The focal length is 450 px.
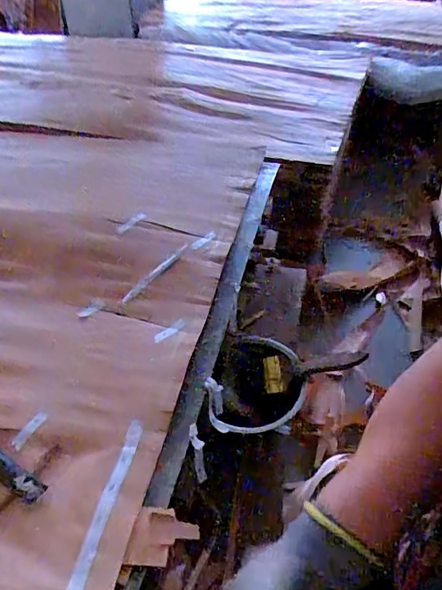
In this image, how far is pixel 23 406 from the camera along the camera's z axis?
0.528 meters

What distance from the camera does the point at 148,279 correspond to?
696 millimetres

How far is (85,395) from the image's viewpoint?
0.544 metres

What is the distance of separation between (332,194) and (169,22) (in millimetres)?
1269

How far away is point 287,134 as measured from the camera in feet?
6.205

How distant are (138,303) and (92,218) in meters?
0.231

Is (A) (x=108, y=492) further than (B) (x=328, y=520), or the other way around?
(A) (x=108, y=492)

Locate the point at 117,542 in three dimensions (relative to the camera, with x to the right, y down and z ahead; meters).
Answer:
(-0.097, 0.231, 0.421)

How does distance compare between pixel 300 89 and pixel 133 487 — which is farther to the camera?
pixel 300 89

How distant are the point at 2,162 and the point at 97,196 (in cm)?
29.0

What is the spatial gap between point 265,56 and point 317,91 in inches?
15.17

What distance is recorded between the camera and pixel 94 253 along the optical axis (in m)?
0.731

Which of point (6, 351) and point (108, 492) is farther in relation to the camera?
point (6, 351)

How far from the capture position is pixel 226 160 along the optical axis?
0.988m

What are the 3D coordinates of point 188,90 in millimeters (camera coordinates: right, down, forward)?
(-138, -863, 1903)

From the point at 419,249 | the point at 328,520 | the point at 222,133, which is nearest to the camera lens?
the point at 328,520

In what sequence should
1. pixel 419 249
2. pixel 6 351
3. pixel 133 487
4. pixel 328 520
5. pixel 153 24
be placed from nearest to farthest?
1. pixel 328 520
2. pixel 133 487
3. pixel 6 351
4. pixel 419 249
5. pixel 153 24

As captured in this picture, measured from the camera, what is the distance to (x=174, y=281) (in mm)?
686

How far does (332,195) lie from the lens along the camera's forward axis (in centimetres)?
191.4

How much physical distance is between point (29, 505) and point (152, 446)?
0.435ft

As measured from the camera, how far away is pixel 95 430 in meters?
0.513

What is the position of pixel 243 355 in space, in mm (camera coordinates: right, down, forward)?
(35, 92, 688)

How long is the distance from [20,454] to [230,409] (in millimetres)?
273
